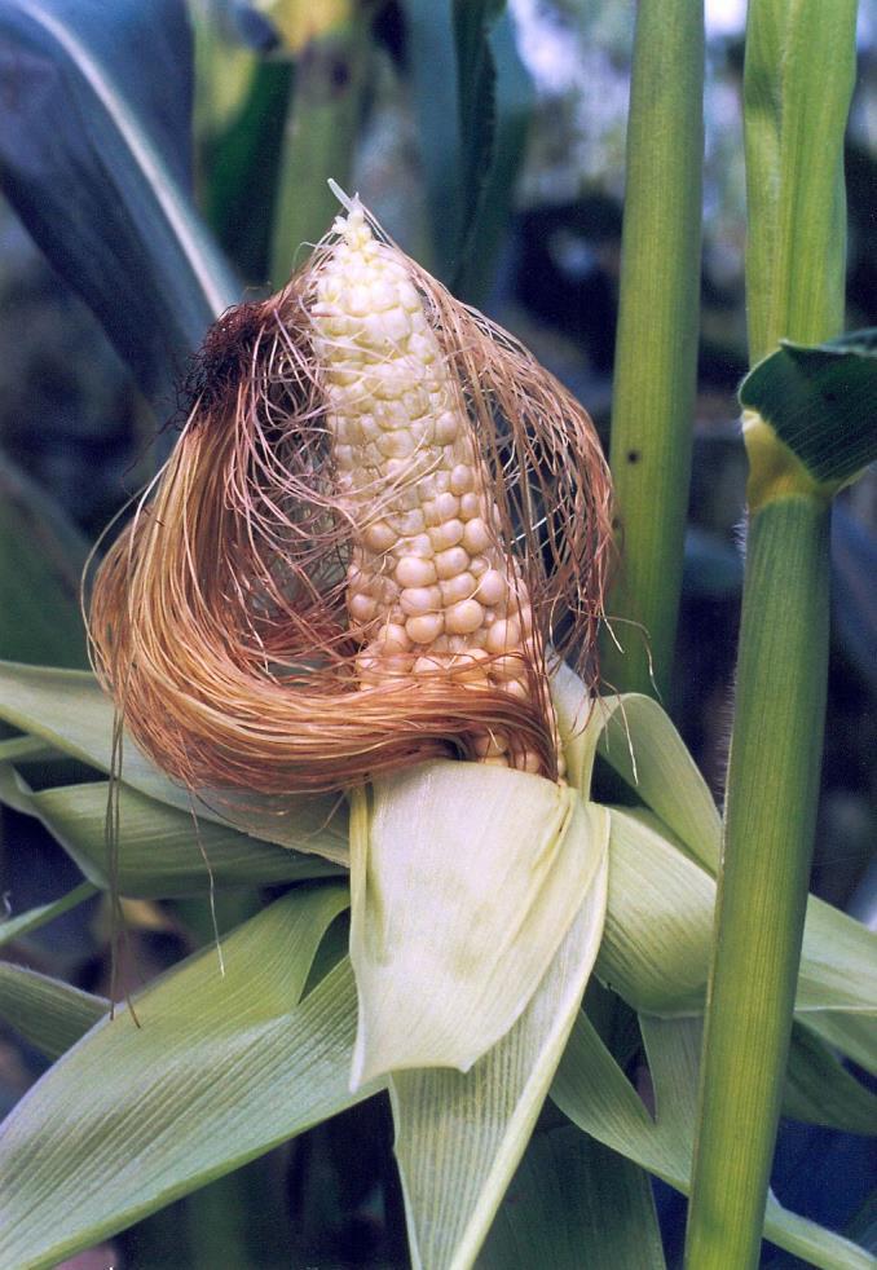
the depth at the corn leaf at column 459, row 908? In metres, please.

0.319 m.

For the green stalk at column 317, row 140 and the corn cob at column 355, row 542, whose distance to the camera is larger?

The green stalk.

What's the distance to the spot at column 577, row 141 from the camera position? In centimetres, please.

54.0 cm.

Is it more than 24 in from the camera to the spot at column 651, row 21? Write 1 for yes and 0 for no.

0

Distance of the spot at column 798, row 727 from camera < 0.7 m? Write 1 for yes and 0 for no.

1

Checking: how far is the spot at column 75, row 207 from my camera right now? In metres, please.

0.436 m.

